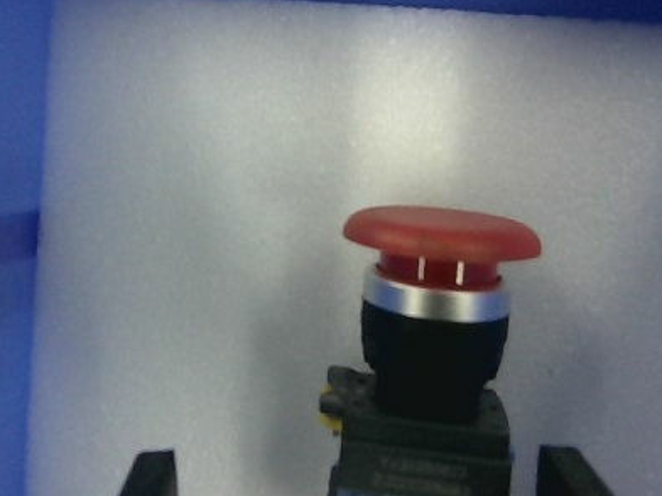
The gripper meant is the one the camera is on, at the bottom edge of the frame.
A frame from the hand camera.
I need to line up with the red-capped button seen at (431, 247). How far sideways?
Right by 1.3 cm.

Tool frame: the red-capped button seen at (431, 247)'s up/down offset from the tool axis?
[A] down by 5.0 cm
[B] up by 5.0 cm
B

